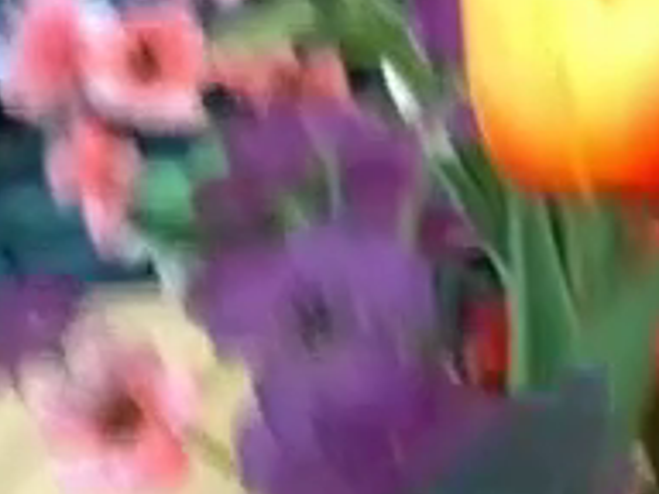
Input: How far does pixel [125, 118] lie from the point of view of this shot, in centimetres? Round it. Spell it out.
Output: thirty centimetres
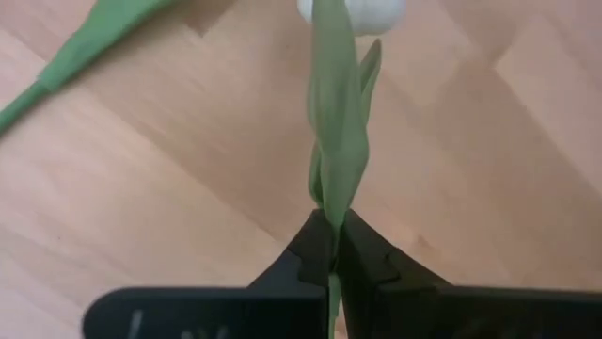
Input: How far does pixel [490, 97] lie from the point of view of this shot, in centimetres? Round it. Spell it out.
Output: sixteen centimetres
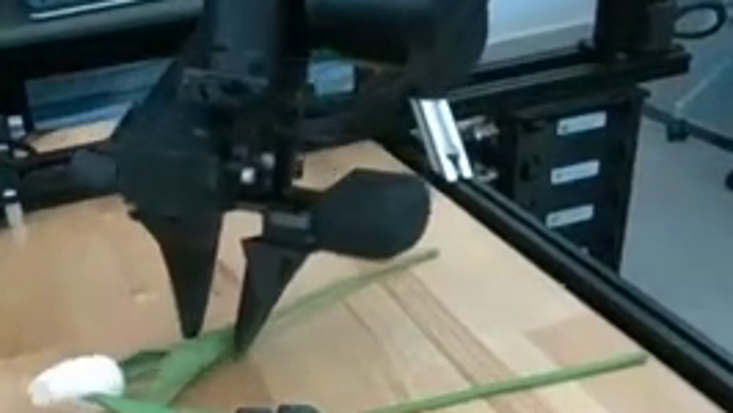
Input: How far does pixel [582, 210] lie from the point of view of this shot, in centimetres? Round it. Spell it out.
Output: eighty-six centimetres
